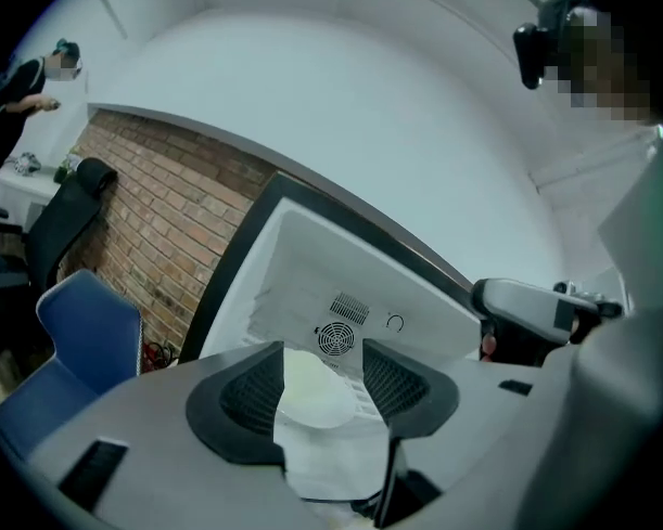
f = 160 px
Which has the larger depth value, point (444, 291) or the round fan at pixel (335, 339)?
The round fan at pixel (335, 339).
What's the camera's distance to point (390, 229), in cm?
~53.3 cm.
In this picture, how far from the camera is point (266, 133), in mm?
~409 mm.
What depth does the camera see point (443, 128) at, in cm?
~54.5 cm.
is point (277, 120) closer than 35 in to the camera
Yes.
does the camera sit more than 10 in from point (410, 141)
Yes.
